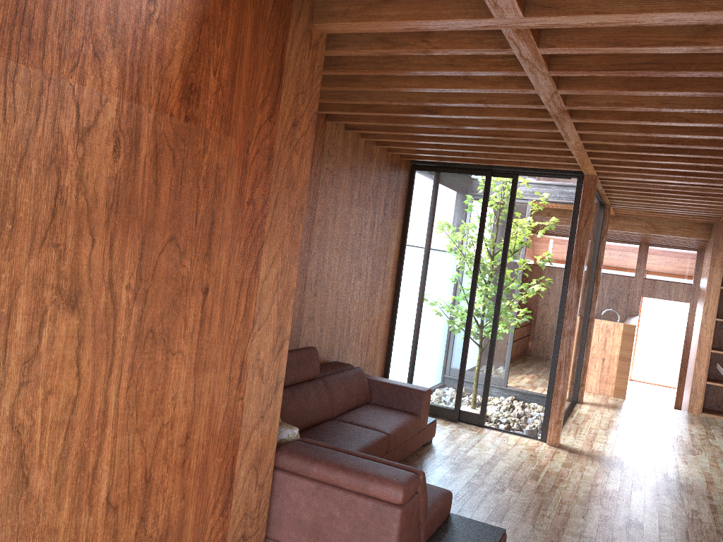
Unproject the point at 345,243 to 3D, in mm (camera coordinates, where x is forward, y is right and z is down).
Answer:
(4834, -202, -243)

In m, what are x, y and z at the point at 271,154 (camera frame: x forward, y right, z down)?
(2.29, -0.37, -0.44)

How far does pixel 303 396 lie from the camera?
12.7ft

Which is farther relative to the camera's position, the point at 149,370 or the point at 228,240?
the point at 228,240

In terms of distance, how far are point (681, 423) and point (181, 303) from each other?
21.3 feet

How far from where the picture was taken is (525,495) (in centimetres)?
406

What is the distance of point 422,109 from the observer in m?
3.75

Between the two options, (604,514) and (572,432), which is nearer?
(604,514)

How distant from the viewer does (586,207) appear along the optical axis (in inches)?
205

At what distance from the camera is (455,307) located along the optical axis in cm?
568

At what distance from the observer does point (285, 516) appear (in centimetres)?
264

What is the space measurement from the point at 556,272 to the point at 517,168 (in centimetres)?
550

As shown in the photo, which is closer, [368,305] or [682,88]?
[682,88]

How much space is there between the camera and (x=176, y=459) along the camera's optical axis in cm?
204

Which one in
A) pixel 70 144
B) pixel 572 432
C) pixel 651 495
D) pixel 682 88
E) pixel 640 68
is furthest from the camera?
pixel 572 432

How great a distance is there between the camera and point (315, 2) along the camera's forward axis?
7.96ft

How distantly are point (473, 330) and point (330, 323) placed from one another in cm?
152

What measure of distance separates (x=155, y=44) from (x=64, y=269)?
664 millimetres

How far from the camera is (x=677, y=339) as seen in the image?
38.6 ft

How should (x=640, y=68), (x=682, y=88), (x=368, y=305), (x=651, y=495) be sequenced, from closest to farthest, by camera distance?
(x=640, y=68) → (x=682, y=88) → (x=651, y=495) → (x=368, y=305)

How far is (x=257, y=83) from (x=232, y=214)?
0.46 m

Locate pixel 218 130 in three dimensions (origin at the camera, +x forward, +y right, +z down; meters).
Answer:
(2.01, -0.49, -0.46)

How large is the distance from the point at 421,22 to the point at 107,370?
1583 mm
